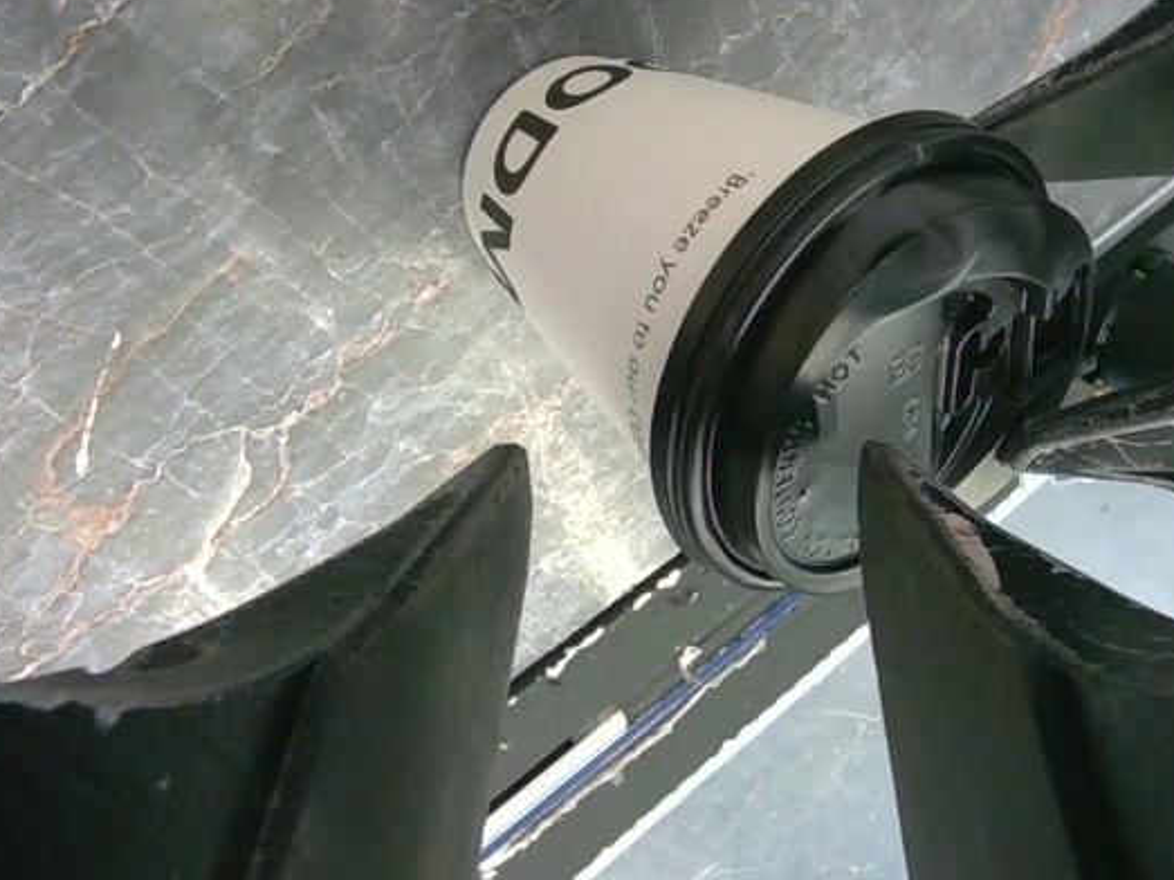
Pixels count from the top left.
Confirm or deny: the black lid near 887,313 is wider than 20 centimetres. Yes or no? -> no
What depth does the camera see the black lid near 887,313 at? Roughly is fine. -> 14 centimetres, roughly.
